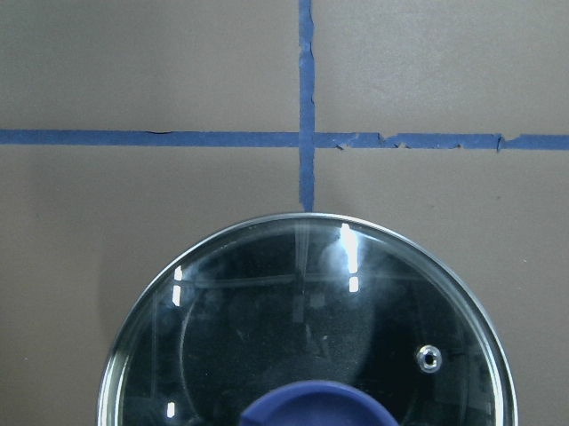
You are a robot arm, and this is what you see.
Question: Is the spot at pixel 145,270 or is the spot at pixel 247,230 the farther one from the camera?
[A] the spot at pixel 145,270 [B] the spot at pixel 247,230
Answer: [A]

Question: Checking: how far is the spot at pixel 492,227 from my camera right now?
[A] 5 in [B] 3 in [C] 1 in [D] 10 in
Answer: [D]

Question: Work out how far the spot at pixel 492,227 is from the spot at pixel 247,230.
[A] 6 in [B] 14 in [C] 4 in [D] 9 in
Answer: [A]

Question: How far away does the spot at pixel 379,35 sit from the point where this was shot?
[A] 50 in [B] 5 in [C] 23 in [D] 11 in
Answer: [D]

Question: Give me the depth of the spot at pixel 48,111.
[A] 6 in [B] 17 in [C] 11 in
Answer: [C]

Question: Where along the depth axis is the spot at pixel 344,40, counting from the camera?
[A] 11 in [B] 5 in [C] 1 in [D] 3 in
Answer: [A]

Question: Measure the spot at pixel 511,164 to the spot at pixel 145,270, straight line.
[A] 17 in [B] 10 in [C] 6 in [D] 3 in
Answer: [B]

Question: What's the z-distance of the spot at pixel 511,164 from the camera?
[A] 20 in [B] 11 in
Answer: [B]

